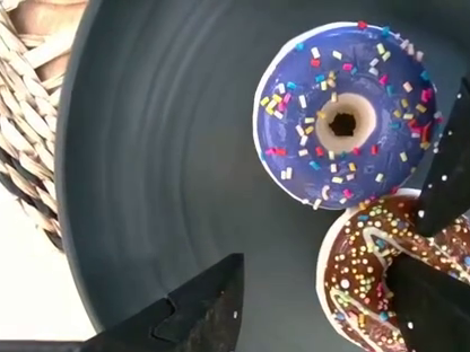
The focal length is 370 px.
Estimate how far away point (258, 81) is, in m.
0.10
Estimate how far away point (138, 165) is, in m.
0.10
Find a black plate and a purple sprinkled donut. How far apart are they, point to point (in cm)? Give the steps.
Black plate: at (173, 202), depth ≈ 10.2 cm
Purple sprinkled donut: at (346, 117), depth ≈ 9.3 cm
Difference across the image ≈ 5.1 cm
Depth difference = 10.2 - 9.3 = 0.9 cm
Distance = √(difference across the image² + depth difference²) = √(5.1² + 0.9²) = 5.2 cm
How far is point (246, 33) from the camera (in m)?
0.10
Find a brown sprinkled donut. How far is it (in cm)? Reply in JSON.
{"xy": [372, 235], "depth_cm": 9.6}
